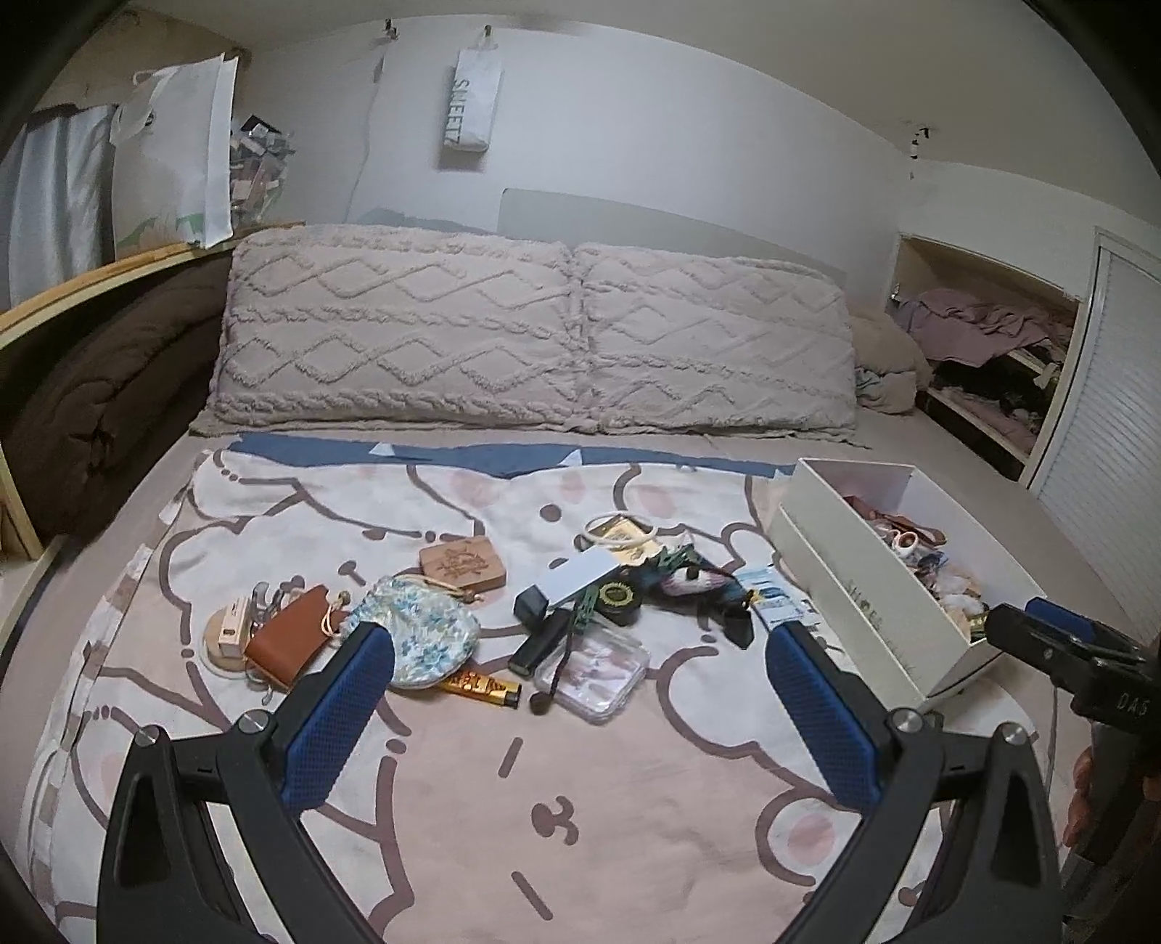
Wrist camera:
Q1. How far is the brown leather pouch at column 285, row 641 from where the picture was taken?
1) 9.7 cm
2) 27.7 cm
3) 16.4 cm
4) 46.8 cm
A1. 2)

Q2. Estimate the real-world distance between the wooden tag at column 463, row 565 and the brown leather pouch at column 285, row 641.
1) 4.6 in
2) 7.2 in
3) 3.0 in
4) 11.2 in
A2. 2)

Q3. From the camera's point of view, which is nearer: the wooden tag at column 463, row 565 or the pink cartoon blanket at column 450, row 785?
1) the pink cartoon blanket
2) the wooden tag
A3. 1)

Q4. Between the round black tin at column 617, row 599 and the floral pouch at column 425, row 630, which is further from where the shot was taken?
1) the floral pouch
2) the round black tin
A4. 2)

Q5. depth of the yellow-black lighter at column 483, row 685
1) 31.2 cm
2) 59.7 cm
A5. 1)

